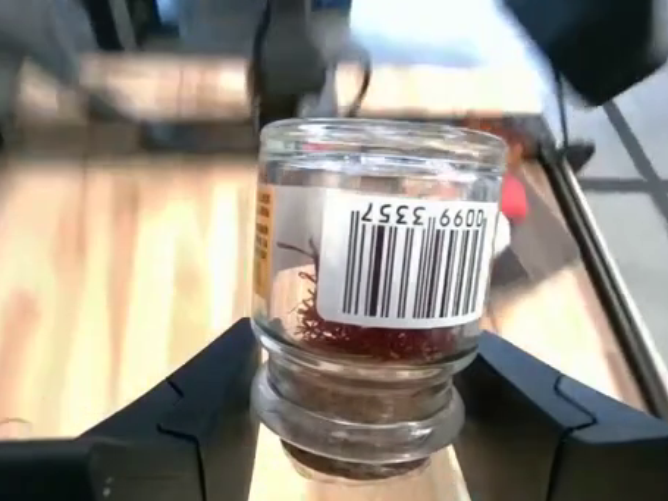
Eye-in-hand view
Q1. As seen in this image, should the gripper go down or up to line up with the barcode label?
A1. Up.

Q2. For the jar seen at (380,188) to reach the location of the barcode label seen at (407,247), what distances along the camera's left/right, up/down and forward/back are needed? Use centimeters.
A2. 0.4 cm right, 0.8 cm down, 0.1 cm forward.

